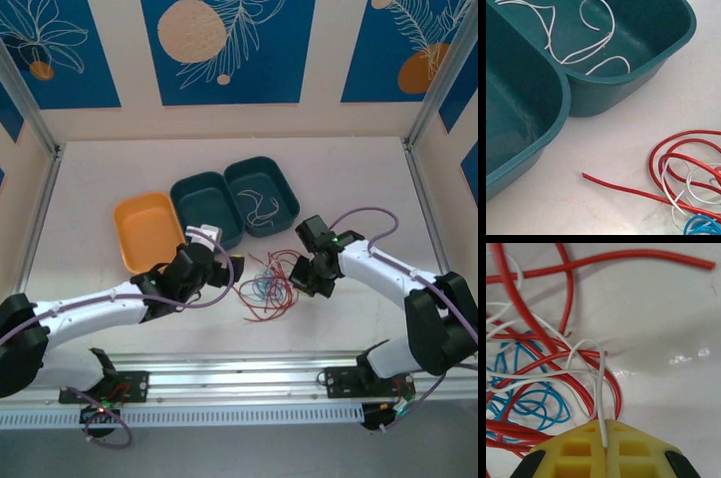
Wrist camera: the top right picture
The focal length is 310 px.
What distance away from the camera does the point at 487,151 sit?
0.756 feet

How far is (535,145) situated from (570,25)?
0.202m

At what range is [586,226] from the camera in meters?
0.225

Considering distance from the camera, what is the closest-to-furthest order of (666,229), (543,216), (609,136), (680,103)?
(543,216)
(666,229)
(609,136)
(680,103)

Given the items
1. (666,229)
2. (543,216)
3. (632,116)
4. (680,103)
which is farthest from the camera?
(680,103)

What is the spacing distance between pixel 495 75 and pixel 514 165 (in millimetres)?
128

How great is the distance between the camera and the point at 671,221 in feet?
0.818

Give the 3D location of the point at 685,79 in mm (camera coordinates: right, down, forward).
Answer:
(85, -39, 349)

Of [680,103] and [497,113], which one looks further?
[680,103]

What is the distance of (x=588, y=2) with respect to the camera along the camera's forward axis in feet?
1.206

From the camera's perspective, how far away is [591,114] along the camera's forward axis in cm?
27.2

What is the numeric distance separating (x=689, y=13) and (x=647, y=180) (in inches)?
6.06

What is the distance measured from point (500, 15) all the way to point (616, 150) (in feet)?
0.469

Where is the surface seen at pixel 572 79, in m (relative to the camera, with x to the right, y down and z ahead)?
(-0.022, -0.026, 0.219)

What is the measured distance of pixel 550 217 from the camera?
0.725 ft

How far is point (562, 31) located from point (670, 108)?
137 millimetres

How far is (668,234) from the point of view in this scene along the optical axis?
0.242m

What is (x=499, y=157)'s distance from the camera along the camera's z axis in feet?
0.757

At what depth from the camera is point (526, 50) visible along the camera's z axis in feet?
0.735

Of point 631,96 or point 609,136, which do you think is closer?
point 609,136

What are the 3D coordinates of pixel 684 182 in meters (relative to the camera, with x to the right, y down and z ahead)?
(0.067, 0.055, 0.273)

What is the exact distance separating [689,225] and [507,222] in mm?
141

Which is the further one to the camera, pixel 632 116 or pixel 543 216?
pixel 632 116
